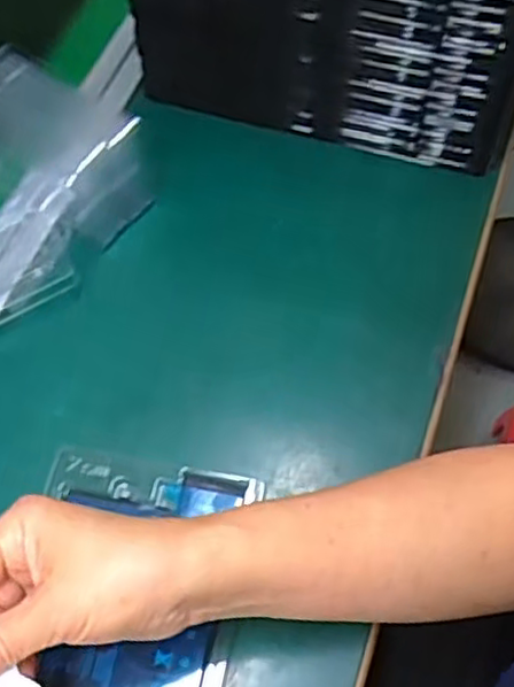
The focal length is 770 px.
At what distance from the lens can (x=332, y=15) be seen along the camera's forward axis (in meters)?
0.53

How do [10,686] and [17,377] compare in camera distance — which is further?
[17,377]

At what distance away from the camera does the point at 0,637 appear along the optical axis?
0.31 metres

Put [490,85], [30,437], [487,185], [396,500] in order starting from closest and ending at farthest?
[396,500], [30,437], [490,85], [487,185]

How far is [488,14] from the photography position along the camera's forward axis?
499 millimetres

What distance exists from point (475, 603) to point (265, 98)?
397 mm

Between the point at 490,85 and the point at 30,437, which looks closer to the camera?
the point at 30,437

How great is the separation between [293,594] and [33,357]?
24.6 centimetres

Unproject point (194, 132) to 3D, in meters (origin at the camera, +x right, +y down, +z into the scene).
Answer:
(-0.049, -0.163, 0.629)

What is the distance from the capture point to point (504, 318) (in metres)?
1.36

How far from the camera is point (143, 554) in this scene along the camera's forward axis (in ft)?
1.06

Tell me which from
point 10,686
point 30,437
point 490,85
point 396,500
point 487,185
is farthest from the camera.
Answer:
point 487,185

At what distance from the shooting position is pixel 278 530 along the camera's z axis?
1.167ft

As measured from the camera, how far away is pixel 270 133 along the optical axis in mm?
625

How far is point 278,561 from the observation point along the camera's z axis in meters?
0.35

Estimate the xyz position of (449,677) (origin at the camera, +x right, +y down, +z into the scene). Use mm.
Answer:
(131, 226, 498)

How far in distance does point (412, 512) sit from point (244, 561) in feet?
0.30

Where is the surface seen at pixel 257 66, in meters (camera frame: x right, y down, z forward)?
(0.000, -0.197, 0.582)

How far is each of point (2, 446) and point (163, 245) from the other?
0.20 metres

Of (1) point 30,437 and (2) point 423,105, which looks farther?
(2) point 423,105

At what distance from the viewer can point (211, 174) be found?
1.989 ft

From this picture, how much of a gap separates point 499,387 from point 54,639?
44.55 inches

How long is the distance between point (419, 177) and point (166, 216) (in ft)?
0.64
